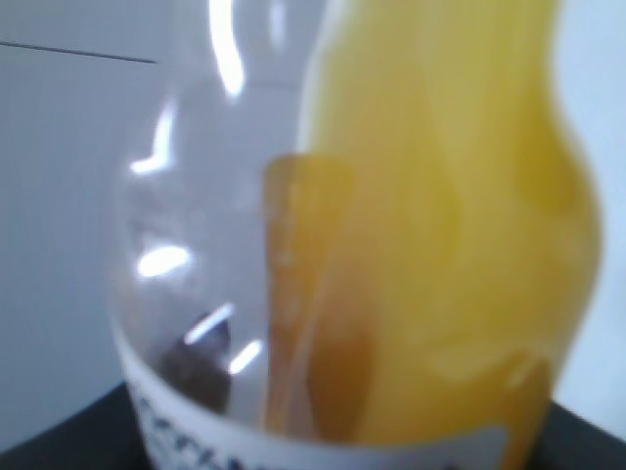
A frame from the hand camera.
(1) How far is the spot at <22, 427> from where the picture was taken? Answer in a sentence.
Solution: The depth is 33.5cm.
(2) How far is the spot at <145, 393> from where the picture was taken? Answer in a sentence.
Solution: The depth is 8.1cm.
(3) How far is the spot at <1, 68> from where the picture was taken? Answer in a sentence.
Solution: The depth is 33.5cm.
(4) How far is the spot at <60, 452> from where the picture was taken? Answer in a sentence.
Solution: The depth is 6.3cm.
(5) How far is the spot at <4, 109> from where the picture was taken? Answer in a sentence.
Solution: The depth is 33.4cm.
